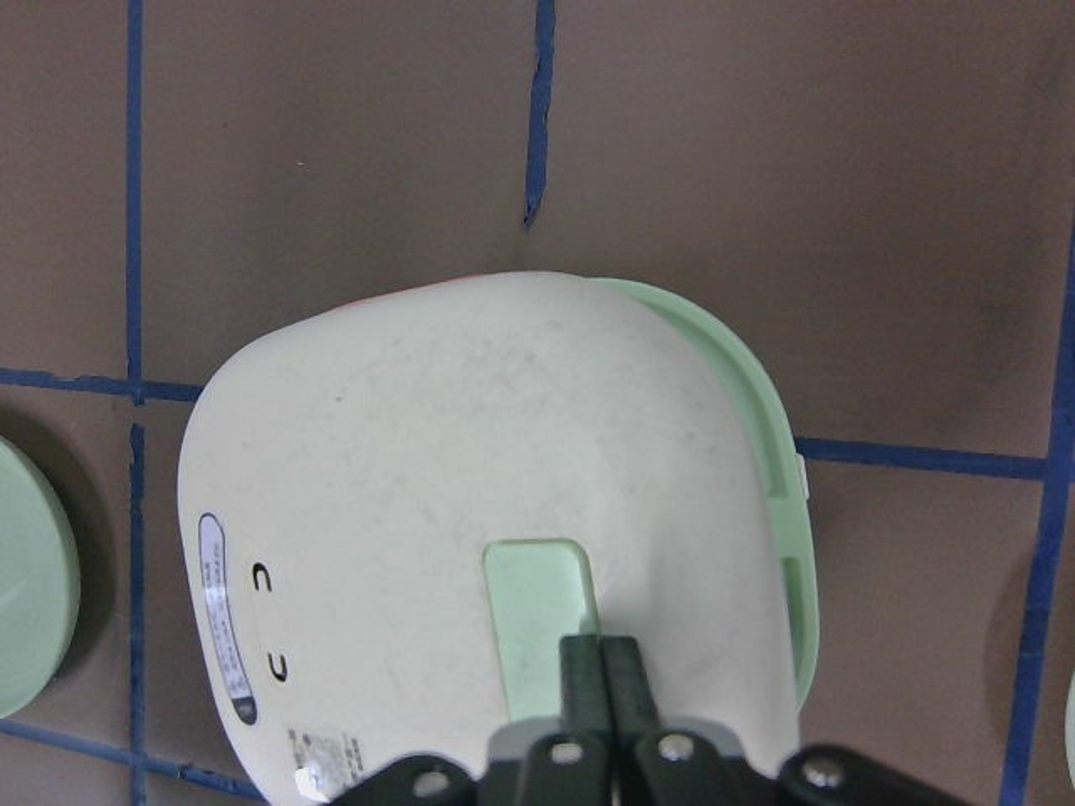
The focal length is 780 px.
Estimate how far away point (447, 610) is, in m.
0.207
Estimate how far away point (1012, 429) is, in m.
0.345
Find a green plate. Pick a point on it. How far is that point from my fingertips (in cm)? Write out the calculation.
Where the fingertips would meet: at (598, 684), depth ≈ 16.0 cm
Green plate: at (39, 558), depth ≈ 48.7 cm
Ahead = object depth - fingertip depth = 48.7 - 16.0 = 32.7 cm
Right of the fingertips ≈ -32.5 cm
Down from the fingertips ≈ 4.0 cm
Distance = √(ahead² + right² + down²) = √(32.7² + (-32.5)² + 4.0²) = 46.3 cm
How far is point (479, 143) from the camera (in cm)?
40.0
